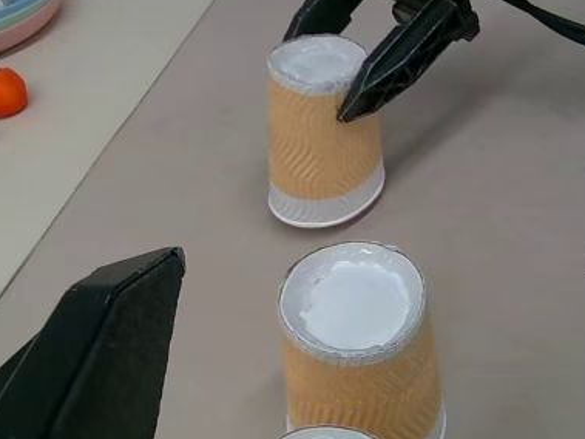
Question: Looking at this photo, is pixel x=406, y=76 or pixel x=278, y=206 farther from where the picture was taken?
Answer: Pixel x=278, y=206

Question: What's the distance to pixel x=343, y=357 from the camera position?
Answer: 19.5 centimeters

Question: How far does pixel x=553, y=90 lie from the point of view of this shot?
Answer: 41.2 centimeters

